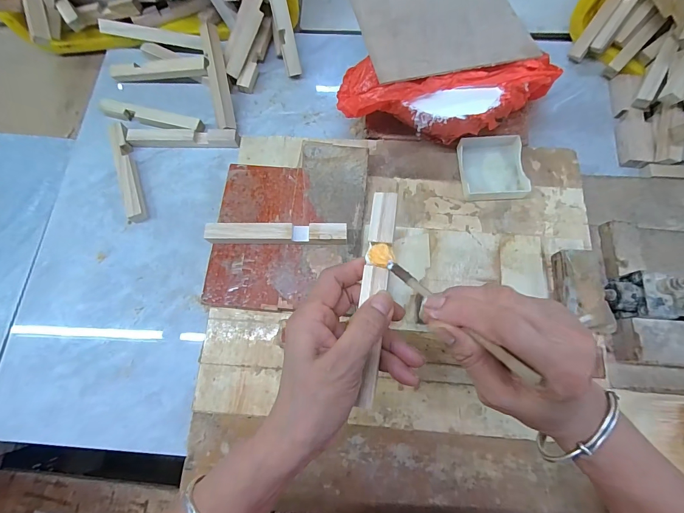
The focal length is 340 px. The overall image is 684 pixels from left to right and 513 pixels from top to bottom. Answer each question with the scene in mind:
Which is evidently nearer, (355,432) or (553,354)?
(553,354)

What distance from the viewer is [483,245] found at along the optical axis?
0.38 metres

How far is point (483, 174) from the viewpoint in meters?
0.41

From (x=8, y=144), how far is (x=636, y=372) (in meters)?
0.84

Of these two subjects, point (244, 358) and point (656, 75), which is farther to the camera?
point (656, 75)

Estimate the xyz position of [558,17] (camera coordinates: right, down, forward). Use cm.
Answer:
(33.4, -36.9, 52.6)

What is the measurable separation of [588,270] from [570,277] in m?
0.02

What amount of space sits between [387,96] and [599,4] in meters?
0.37

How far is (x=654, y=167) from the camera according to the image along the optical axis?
0.44 meters

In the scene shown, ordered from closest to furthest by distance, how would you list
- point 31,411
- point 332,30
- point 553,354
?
1. point 553,354
2. point 31,411
3. point 332,30

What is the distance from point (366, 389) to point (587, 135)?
0.48 metres

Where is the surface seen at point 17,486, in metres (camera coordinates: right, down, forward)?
(-0.565, 0.401, 0.594)

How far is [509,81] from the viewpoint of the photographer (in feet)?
1.21

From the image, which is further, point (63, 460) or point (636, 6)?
point (63, 460)

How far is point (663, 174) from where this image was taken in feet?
1.42

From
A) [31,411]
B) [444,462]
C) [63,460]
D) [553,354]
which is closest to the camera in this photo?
[553,354]

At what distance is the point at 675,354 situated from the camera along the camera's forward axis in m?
0.32

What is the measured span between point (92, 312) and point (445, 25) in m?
0.54

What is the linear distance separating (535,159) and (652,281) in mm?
177

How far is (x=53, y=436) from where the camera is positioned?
372mm

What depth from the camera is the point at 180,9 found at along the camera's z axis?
51.6 centimetres

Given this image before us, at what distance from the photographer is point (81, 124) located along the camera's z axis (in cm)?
50.5

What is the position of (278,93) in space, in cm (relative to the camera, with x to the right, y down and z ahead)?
(-9.6, -24.5, 51.2)
